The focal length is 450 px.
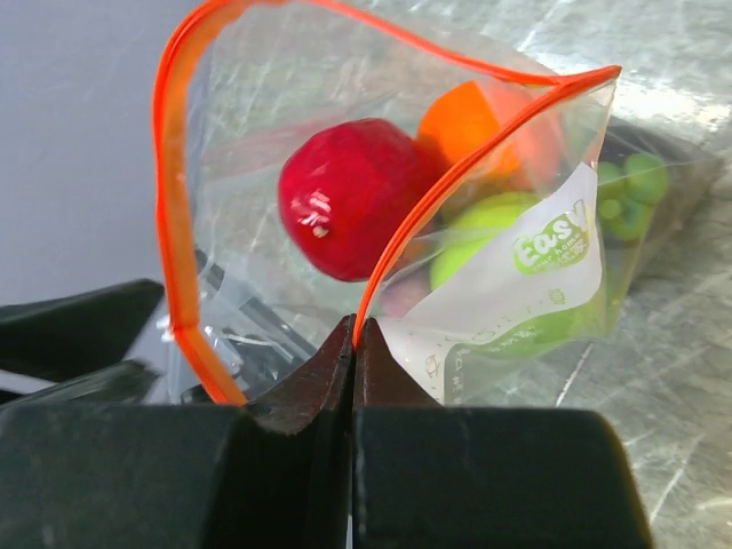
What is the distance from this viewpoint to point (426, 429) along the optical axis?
0.033 metres

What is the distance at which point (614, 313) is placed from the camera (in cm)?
28.3

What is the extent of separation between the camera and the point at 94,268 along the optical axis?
57.2 cm

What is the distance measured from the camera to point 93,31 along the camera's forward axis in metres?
0.462

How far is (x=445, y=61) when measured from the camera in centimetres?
33.5

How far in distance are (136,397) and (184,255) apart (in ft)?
0.190

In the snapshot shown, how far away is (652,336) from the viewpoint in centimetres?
27.6

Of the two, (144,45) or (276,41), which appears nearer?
(276,41)

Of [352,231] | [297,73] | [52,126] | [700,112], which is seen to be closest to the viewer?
[352,231]

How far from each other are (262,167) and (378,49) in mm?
195

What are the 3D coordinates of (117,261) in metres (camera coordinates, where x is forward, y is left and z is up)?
(0.591, 0.341, 0.014)

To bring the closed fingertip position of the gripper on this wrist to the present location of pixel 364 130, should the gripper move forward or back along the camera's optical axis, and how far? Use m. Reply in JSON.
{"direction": "forward", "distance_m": 0.046}

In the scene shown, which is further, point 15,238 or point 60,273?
point 60,273

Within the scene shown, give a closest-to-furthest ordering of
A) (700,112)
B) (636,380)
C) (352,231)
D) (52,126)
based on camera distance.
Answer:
(352,231)
(700,112)
(636,380)
(52,126)

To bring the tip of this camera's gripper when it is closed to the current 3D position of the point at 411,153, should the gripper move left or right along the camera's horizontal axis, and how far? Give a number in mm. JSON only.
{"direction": "right", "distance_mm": 21}

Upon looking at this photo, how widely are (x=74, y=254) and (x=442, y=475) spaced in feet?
2.099

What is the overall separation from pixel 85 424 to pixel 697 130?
0.305 m

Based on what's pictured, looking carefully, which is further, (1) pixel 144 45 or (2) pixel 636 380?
(1) pixel 144 45

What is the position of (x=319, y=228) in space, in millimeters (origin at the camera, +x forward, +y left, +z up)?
(186, 23, 18)

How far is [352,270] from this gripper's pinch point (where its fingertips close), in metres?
0.051

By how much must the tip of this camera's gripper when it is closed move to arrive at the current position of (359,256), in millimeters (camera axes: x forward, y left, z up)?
(42, 1, 25)

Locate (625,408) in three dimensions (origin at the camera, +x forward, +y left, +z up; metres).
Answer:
(0.292, -0.164, -0.090)

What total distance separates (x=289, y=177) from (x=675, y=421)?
271mm

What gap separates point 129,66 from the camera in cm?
49.9

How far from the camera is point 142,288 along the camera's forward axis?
22.0 centimetres

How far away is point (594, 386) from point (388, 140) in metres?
0.225

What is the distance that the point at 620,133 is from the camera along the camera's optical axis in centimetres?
27.0
